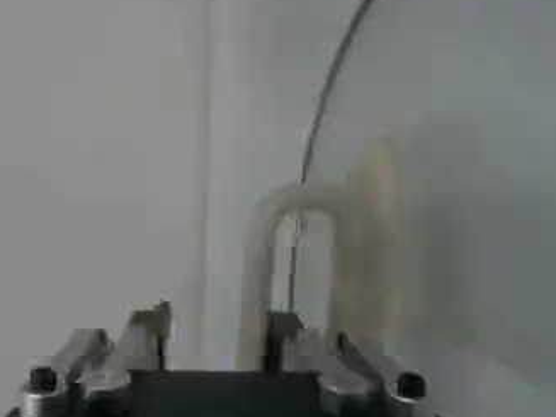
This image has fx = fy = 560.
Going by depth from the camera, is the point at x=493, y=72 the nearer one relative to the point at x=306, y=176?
yes
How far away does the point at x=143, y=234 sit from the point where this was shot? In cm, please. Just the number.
58.0
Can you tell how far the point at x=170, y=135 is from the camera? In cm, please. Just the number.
57.3
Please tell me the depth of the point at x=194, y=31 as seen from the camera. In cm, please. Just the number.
56.3
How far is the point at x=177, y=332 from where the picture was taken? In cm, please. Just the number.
60.9
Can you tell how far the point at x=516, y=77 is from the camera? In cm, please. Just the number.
20.5
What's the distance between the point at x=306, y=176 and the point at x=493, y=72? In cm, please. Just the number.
17.0
